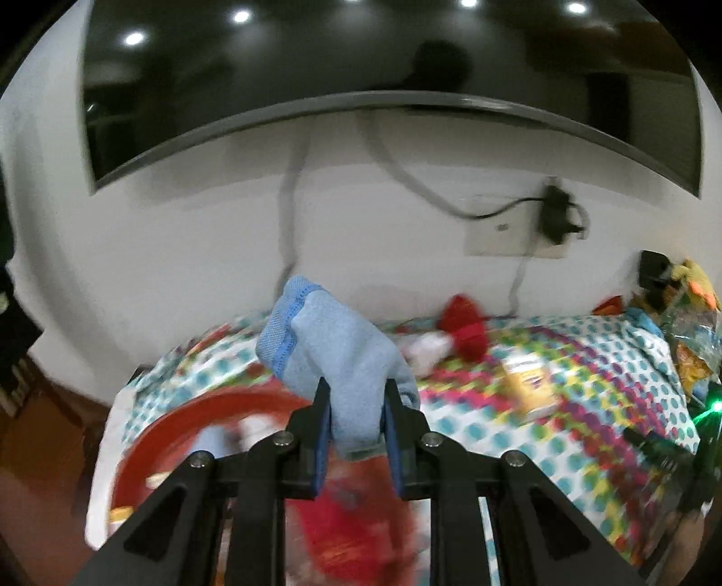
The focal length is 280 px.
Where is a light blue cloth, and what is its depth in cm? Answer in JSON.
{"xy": [312, 336], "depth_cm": 12.1}
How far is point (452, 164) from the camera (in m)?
0.290
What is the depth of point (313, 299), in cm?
13.1
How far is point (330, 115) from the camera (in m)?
0.265
